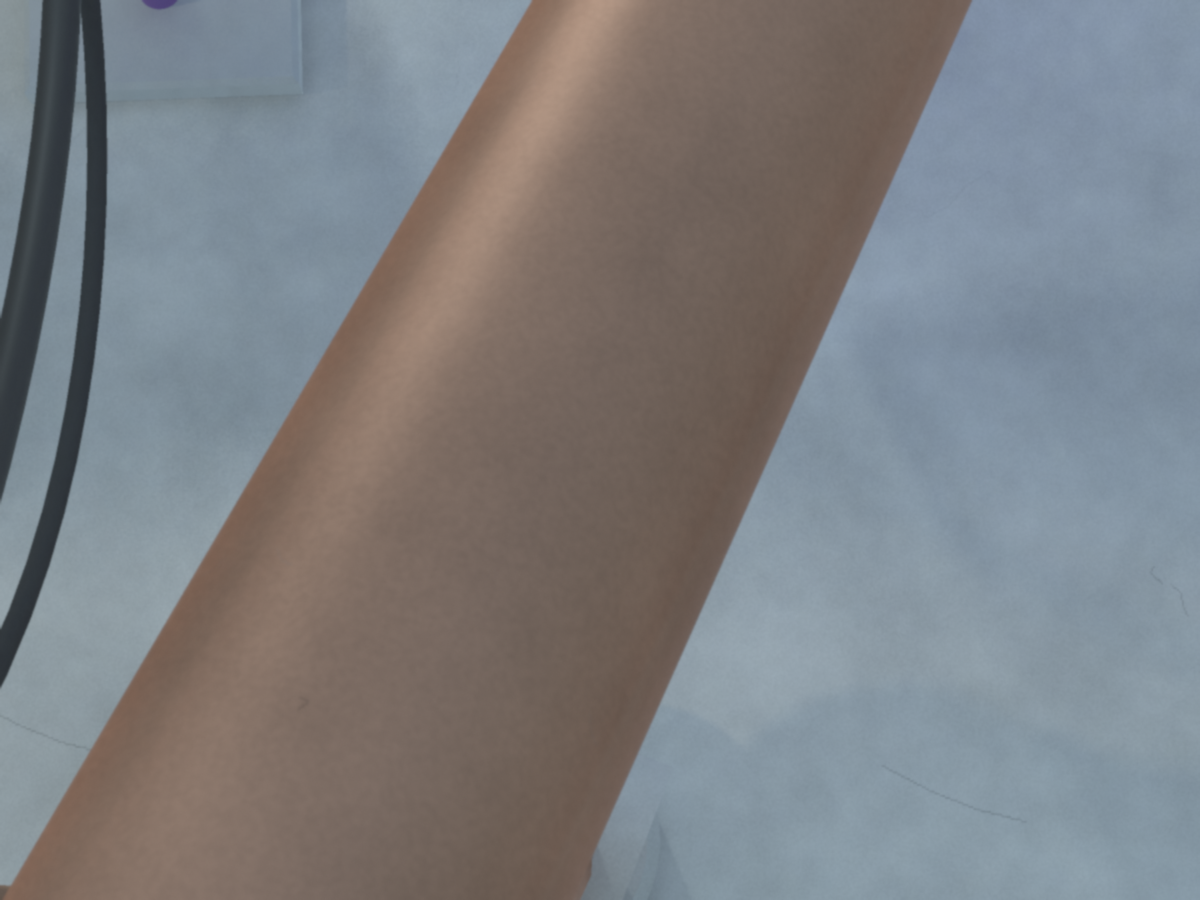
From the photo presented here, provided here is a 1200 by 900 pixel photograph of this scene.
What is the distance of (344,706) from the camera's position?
24.8 cm

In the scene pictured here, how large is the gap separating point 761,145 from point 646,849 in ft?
1.790

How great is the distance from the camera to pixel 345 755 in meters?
0.245

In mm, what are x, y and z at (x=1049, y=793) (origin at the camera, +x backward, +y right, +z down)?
(-858, 143, 109)

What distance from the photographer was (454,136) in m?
0.305

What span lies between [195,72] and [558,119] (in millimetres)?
611

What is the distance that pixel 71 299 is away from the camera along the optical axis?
88.7cm

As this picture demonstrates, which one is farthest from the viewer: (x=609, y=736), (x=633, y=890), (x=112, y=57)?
(x=112, y=57)

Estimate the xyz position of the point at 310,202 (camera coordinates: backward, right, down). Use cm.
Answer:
(-89.3, -9.6, -8.2)

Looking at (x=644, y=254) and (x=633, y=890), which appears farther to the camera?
(x=633, y=890)

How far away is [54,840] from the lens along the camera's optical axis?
0.248 meters

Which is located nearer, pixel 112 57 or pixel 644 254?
pixel 644 254

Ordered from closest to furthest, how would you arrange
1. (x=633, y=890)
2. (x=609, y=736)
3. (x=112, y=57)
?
(x=609, y=736) < (x=633, y=890) < (x=112, y=57)

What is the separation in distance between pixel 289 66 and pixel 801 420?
0.204m

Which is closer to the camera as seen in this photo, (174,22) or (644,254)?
(644,254)

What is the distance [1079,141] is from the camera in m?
0.897

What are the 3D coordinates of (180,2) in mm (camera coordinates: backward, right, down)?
(-890, -138, -148)

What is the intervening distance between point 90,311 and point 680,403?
1.578 feet

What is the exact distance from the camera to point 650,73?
0.298 meters

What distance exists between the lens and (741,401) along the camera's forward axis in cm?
28.8

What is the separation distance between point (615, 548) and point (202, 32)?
0.651 metres

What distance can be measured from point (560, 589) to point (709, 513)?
0.084 ft

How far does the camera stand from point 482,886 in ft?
0.813
